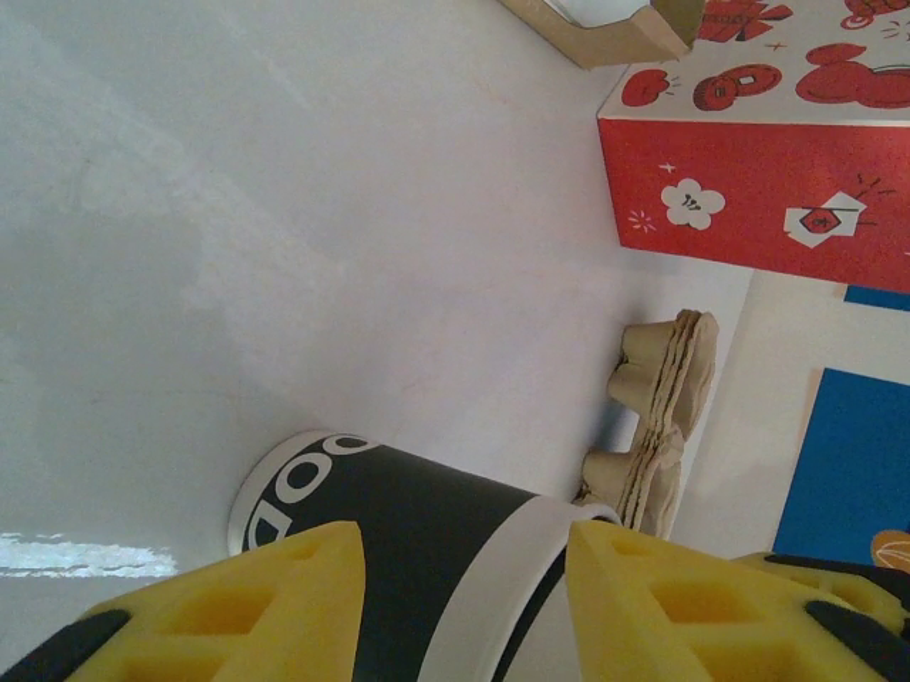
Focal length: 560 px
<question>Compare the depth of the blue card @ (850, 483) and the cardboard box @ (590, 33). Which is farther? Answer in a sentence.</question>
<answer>Between the blue card @ (850, 483) and the cardboard box @ (590, 33), the one lying at greater depth is the blue card.</answer>
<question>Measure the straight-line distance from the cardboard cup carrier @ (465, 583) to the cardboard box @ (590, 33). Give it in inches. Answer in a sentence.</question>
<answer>From the cardboard cup carrier @ (465, 583) to the cardboard box @ (590, 33) it is 9.5 in.</answer>
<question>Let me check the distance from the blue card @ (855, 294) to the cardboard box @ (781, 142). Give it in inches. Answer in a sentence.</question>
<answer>The distance from the blue card @ (855, 294) to the cardboard box @ (781, 142) is 27.9 in.</answer>
